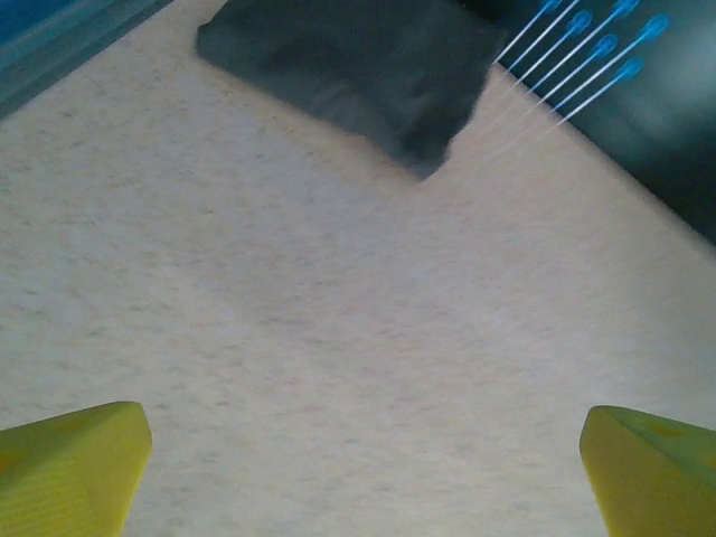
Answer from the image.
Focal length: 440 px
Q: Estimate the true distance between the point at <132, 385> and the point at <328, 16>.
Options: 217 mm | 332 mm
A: 332 mm
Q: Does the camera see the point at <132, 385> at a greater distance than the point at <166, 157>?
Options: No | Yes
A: No
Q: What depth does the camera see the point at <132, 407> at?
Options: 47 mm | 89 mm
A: 89 mm
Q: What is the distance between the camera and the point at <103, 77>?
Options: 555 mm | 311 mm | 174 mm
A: 311 mm
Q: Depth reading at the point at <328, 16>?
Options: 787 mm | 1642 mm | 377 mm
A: 377 mm
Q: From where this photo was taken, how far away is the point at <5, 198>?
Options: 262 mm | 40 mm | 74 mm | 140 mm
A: 262 mm
